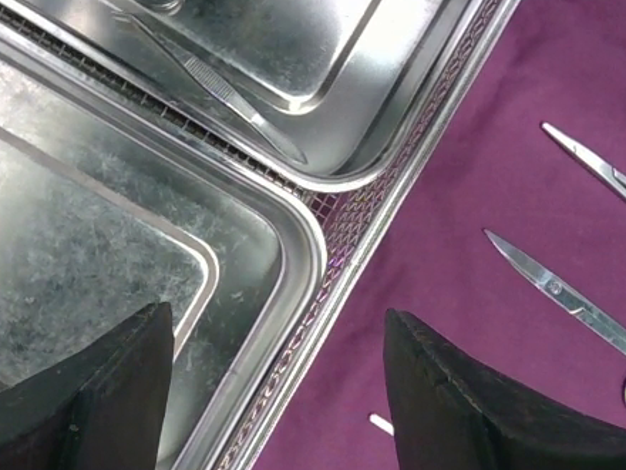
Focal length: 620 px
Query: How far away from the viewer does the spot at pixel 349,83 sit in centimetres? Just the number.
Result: 28.0
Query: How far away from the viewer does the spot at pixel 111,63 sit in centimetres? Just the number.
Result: 21.5
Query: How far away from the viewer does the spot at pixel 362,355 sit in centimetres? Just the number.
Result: 28.5
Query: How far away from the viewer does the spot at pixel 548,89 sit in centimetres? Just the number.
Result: 30.4
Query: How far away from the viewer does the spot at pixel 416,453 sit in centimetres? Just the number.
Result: 11.0
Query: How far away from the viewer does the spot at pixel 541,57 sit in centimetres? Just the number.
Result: 30.4
